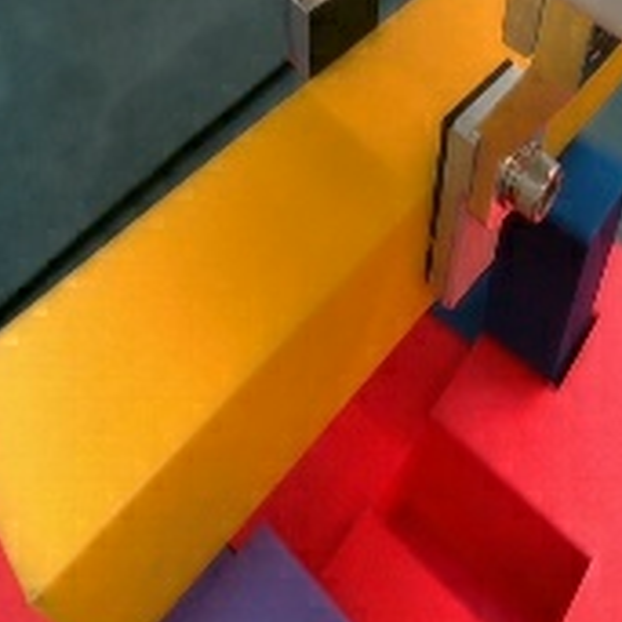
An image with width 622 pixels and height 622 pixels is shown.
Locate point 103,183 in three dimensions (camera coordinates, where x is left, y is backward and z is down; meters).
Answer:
(0.120, -0.342, -0.056)

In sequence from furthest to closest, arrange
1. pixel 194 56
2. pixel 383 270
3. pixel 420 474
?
1. pixel 194 56
2. pixel 420 474
3. pixel 383 270

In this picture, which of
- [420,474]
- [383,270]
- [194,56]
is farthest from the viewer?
[194,56]

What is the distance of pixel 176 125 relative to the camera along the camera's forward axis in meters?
0.363

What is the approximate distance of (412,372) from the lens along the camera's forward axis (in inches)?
8.57

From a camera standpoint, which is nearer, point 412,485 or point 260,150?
point 260,150

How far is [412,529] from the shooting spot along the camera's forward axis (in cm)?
22.7

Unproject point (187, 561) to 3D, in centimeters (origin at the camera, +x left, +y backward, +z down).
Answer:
(2.3, -10.9, 3.6)

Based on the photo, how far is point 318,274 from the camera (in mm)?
108

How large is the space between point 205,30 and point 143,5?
39 mm

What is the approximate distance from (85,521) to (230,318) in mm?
34

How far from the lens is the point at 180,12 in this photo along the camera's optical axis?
0.366 meters

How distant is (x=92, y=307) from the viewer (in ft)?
0.342

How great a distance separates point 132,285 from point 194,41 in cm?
29.5

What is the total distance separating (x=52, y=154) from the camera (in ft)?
1.086

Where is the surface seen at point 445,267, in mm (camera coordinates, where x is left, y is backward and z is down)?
(-30, -124, -7)

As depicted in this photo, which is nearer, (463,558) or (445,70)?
(445,70)

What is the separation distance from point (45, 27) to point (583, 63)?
0.322 m

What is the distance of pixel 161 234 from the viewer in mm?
112

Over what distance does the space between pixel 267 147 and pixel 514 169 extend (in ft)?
0.167

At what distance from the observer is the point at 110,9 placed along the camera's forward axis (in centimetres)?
34.8

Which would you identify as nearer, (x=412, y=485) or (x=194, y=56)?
(x=412, y=485)
